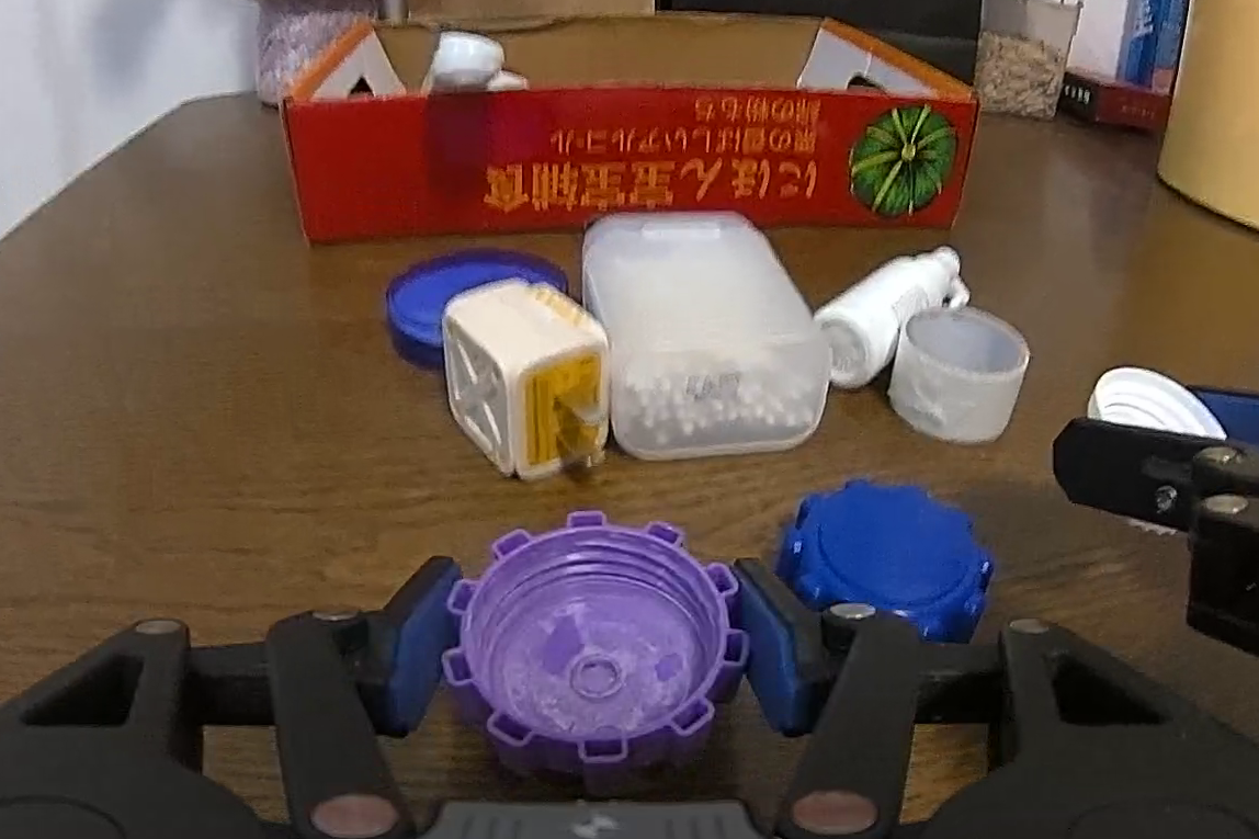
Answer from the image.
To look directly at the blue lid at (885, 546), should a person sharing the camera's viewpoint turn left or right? right
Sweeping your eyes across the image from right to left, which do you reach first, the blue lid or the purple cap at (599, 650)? the blue lid
